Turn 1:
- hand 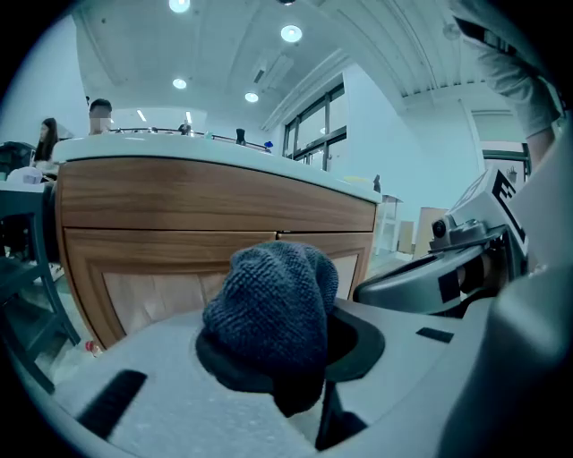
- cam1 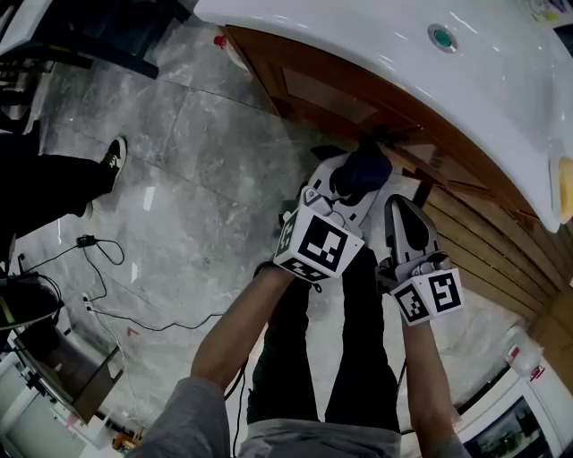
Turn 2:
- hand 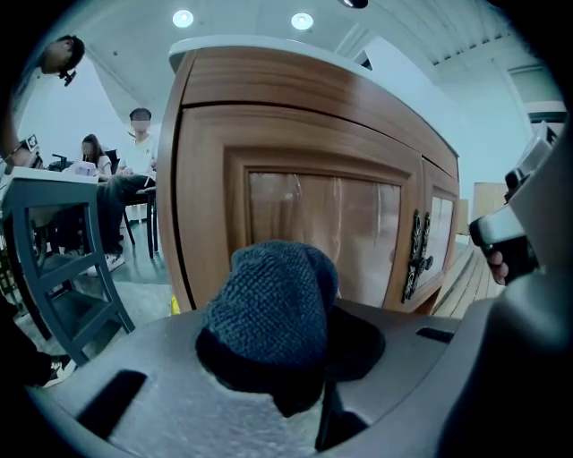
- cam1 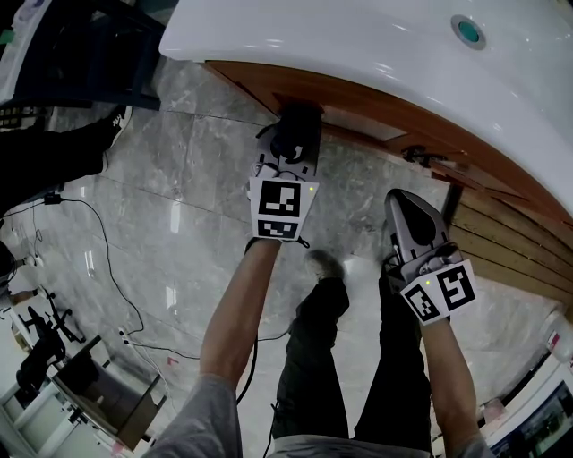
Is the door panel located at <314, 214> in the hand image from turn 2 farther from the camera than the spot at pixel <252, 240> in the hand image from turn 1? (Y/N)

N

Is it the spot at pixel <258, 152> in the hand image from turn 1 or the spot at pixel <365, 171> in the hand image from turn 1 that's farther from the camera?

spot at pixel <365, 171> in the hand image from turn 1

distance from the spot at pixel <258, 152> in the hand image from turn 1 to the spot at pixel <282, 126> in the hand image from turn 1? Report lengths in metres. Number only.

6.406

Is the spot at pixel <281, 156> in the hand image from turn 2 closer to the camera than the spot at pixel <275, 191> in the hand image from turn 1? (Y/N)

Y

